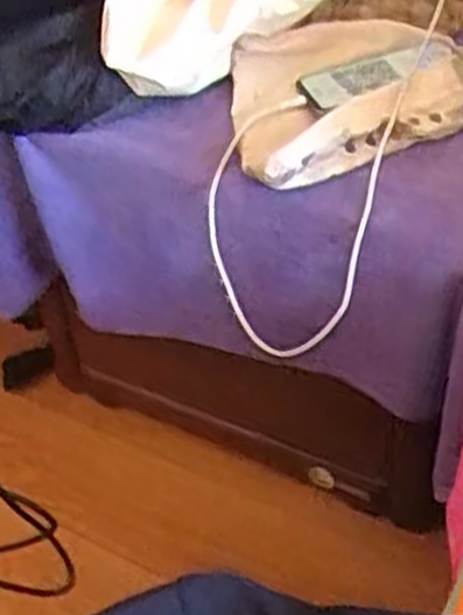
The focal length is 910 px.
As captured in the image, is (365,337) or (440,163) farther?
(365,337)

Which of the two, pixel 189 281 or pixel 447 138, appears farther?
pixel 189 281

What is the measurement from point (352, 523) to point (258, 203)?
430 mm

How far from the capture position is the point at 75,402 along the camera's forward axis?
1.224 m

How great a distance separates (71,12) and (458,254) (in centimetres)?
45.0

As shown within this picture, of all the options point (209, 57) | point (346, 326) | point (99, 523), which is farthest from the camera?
point (99, 523)

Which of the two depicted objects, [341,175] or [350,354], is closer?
[341,175]

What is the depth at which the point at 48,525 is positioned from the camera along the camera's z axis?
0.678 m

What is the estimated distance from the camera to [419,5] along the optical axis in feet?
3.244

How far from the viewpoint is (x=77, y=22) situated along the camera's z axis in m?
0.908

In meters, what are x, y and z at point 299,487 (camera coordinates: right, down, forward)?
(0.083, 0.222, 1.116)

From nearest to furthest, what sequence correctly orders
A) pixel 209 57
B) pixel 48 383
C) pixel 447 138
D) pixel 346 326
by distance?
pixel 447 138 < pixel 209 57 < pixel 346 326 < pixel 48 383

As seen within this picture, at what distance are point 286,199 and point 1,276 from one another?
44.2 cm

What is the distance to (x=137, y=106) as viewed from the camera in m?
0.883

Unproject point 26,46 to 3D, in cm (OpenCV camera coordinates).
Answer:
(-20.3, -25.9, 90.8)

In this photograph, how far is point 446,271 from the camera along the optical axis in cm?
86.0

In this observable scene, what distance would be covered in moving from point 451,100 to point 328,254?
0.187 metres

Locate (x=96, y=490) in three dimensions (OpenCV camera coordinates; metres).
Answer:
(-0.170, 0.232, 1.149)

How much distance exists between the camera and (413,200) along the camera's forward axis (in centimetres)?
84.3

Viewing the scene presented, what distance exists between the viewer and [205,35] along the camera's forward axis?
90.0 centimetres

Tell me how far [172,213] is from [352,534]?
450 mm

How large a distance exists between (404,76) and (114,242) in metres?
0.338

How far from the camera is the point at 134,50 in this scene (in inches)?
34.38
